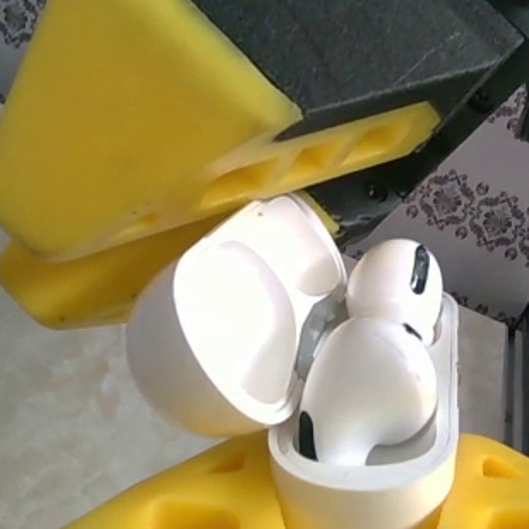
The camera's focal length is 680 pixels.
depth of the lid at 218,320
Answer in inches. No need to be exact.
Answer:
About 3 in.
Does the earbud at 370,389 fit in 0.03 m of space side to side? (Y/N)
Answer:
Y
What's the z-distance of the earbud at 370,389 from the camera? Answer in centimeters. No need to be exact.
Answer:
Maybe 7 cm.
